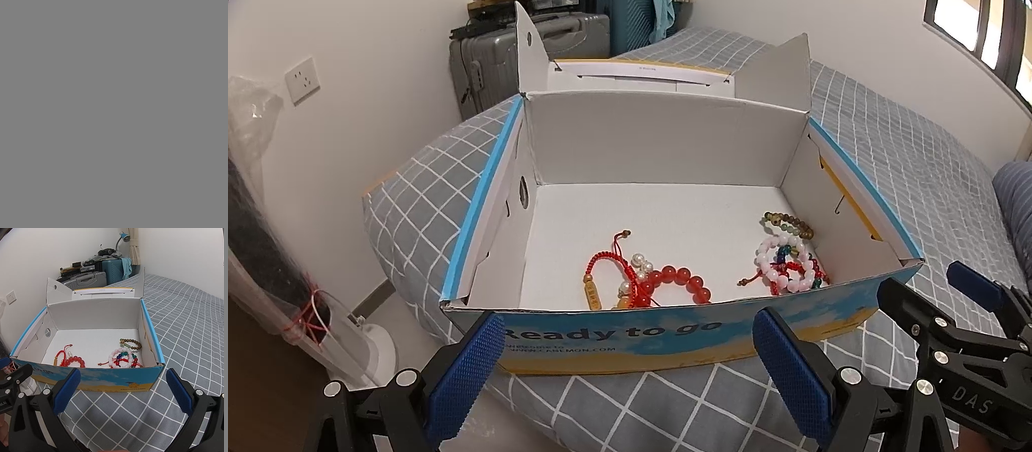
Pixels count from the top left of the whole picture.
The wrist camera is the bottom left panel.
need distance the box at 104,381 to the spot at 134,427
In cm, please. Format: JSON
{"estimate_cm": 11.8}
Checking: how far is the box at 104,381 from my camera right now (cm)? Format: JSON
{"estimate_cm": 17.7}
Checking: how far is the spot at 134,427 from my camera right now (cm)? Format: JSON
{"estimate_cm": 15.6}
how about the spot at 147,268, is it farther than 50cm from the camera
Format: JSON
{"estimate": true}
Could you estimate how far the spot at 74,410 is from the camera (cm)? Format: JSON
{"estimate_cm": 19.4}
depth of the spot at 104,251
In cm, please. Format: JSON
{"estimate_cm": 81.4}
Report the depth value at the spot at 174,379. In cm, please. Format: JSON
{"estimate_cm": 8.3}
